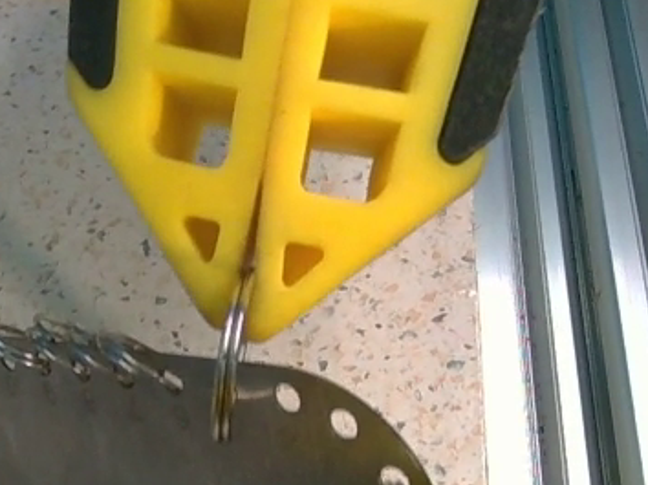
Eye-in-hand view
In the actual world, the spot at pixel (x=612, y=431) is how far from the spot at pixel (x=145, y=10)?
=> approximately 17.1 centimeters
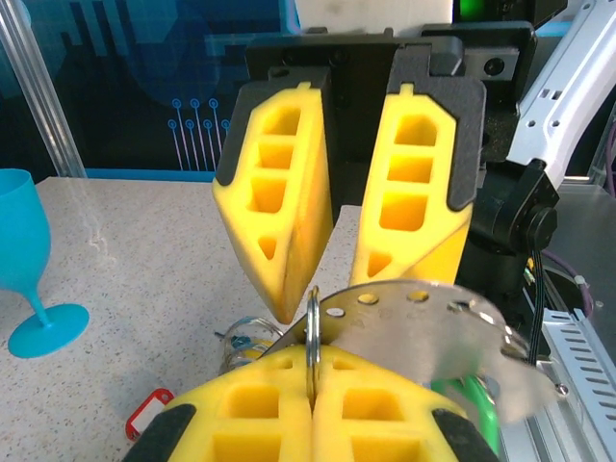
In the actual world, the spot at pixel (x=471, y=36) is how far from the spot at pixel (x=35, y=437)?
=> approximately 39.6 centimeters
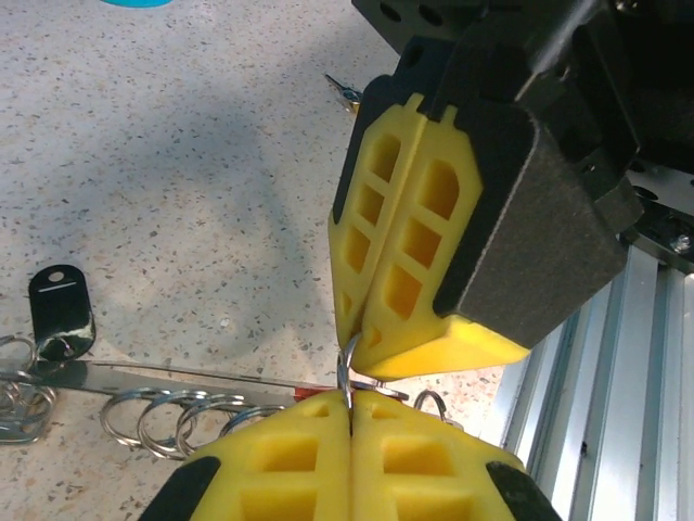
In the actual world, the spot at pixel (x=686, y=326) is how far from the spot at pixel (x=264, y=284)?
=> approximately 26.2 centimeters
